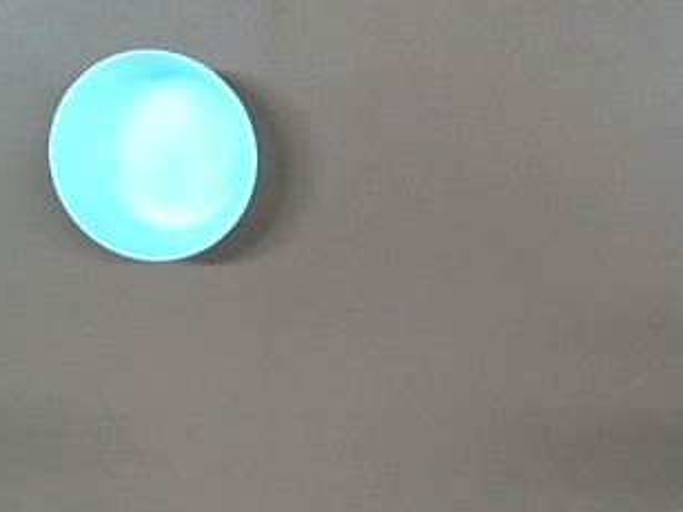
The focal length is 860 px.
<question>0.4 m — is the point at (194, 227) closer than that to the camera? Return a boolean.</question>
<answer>false</answer>
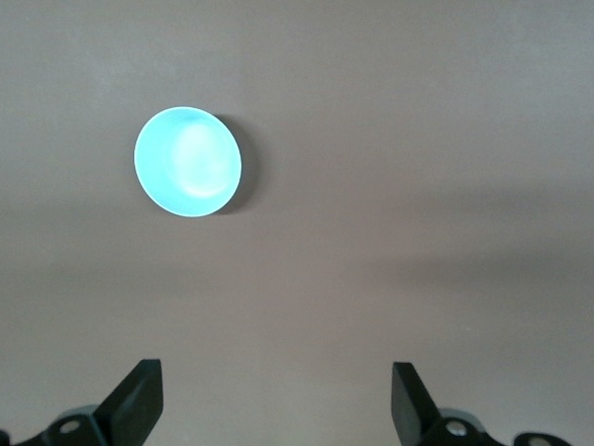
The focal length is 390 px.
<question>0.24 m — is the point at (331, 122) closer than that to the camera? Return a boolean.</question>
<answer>false</answer>
